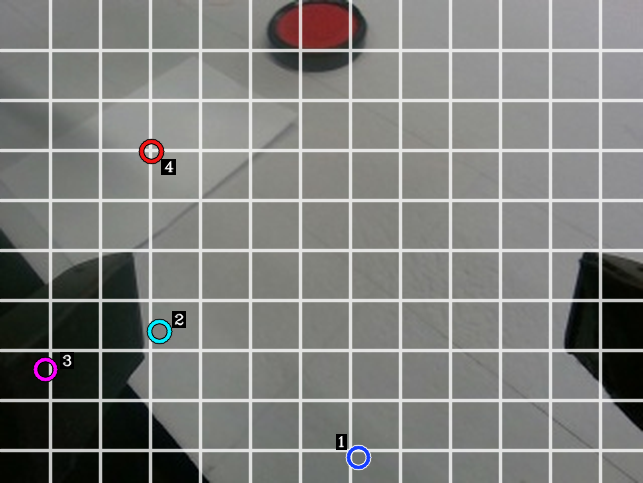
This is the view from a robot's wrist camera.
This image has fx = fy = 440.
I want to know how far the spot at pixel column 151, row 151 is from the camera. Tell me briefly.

Approximately 257 mm.

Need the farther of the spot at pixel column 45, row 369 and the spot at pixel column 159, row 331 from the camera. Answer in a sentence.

It's the spot at pixel column 159, row 331.

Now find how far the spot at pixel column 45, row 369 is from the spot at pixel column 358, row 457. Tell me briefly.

Just about 139 mm.

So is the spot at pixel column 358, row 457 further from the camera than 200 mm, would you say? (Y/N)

N.

